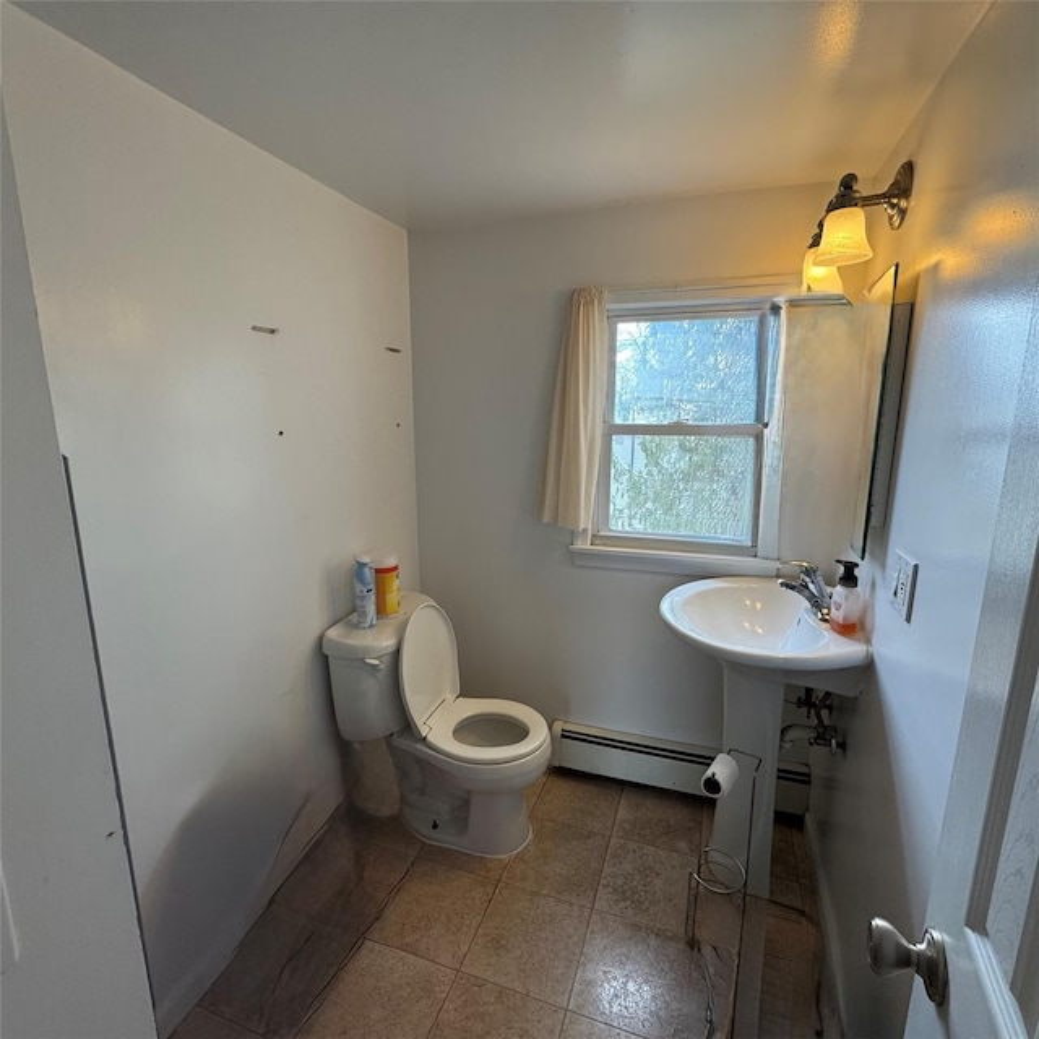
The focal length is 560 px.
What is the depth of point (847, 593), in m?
1.535
